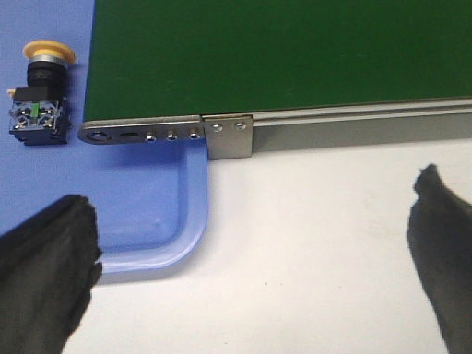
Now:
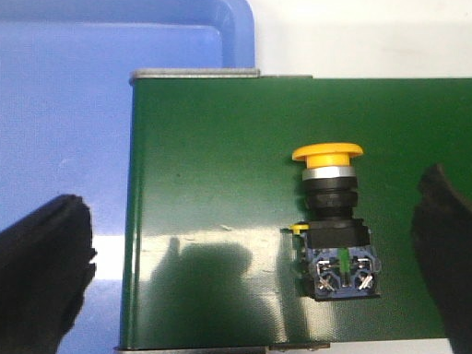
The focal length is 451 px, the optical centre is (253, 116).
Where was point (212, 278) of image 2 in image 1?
[158, 76]
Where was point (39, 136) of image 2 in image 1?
[26, 32]
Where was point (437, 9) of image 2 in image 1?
out of view
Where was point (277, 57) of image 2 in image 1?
out of view
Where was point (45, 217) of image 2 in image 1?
on the gripper
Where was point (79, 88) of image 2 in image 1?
out of view
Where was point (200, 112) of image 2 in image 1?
out of view
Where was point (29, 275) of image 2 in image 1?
on the gripper
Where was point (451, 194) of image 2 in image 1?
on the gripper
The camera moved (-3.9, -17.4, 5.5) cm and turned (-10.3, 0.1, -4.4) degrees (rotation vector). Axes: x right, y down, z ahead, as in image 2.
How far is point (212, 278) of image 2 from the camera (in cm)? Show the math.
Match in image 1: (158, 76)
Lens distortion: small
Corrected for the turn = (158, 76) rotated by (10.3, -0.1, 4.4) degrees = (161, -16)
Parallax in y = -16 - 278 = -294 px
Pixels from centre = -16 - 116 = -132 px
Depth = (focal length * move down - pixels from centre * move ahead) / parallax = (451 * (-17.4) - (-132) * 5.5) / (-294) = (-7847.4 - (-726)) / (-294) = -7121.4 / (-294) = 24.2 cm
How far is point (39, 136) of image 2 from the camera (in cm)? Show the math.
Match in image 1: (26, 32)
Lens distortion: small
Corrected for the turn = (26, 32) rotated by (10.3, -0.1, 4.4) degrees = (23, -75)
Parallax in y = -75 - 136 = -211 px
Pixels from centre = -75 - 116 = -191 px
Depth = (focal length * move down - pixels from centre * move ahead) / parallax = (451 * (-17.4) - (-191) * 5.5) / (-211) = (-7847.4 - (-1050.5)) / (-211) = -6796.9 / (-211) = 32.2 cm
